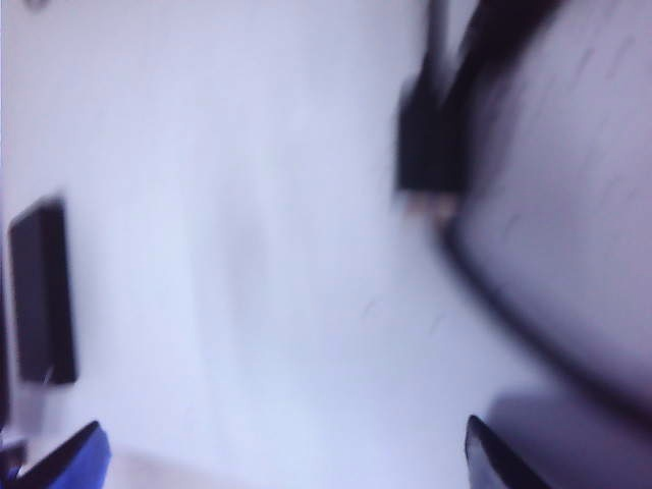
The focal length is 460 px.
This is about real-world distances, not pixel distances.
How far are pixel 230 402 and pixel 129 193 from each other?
13.6 centimetres

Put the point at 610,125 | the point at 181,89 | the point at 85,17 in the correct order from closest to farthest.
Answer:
the point at 610,125, the point at 181,89, the point at 85,17

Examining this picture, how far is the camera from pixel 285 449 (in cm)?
16.8

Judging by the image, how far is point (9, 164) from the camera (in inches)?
16.36

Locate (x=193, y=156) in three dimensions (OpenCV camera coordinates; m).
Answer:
(-0.065, -0.041, 0.219)

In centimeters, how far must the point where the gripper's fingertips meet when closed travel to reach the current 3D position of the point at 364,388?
5.4

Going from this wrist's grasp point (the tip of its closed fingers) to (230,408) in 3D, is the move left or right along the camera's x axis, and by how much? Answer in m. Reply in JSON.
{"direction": "left", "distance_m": 0.033}

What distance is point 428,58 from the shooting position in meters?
0.14

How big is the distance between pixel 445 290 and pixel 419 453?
0.05 m

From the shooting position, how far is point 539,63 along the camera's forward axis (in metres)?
0.12

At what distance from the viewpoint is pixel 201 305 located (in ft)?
0.68

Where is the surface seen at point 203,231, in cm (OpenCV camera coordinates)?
(-5.8, -0.5, 20.9)

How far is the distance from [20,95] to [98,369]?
274 mm

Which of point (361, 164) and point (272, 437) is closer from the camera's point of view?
point (361, 164)

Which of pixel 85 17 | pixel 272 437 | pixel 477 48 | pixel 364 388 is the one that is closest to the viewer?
pixel 477 48

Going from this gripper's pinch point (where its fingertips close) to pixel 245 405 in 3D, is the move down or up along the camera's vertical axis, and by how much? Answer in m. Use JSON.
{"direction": "down", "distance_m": 0.028}

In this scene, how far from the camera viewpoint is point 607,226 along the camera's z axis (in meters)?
0.10

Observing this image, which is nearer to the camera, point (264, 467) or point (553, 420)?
point (553, 420)

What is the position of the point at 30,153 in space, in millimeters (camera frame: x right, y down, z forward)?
(-244, -73, 376)

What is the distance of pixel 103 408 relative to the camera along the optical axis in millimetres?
269

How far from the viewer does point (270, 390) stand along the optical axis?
0.17 m

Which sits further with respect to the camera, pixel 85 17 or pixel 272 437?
pixel 85 17

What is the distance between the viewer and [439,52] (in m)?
0.13

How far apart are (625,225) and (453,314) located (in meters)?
0.05

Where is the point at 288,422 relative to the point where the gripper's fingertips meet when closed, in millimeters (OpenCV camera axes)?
(-7, 28, 72)

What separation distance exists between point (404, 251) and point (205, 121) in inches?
4.90

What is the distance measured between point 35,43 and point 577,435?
46.1cm
